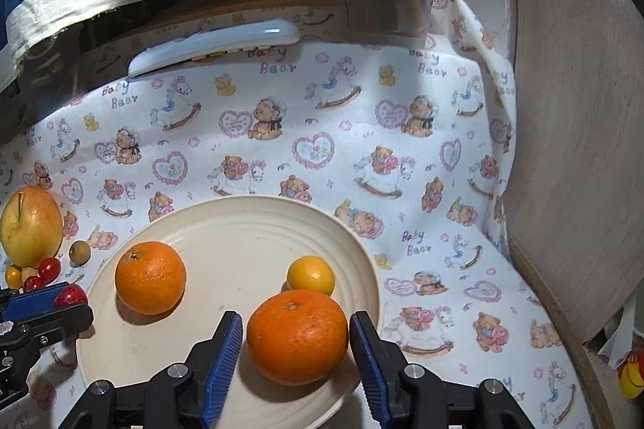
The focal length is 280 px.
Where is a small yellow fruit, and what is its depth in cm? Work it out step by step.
Position in the image: (310, 272)
Edge pixels: (288, 270), (335, 277)
Apparent span = √((335 - 288)² + (277 - 270)²) = 48 px
True span ≈ 2.8 cm
Depth = focal length · true span / apparent span = 280 · 2.8 / 48 = 16.3 cm
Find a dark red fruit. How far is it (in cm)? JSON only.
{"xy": [71, 295], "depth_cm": 12.5}
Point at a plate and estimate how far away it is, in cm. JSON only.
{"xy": [237, 246], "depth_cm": 20.8}
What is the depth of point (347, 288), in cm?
17.1
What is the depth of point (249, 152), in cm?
22.8
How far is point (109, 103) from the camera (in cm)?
17.5
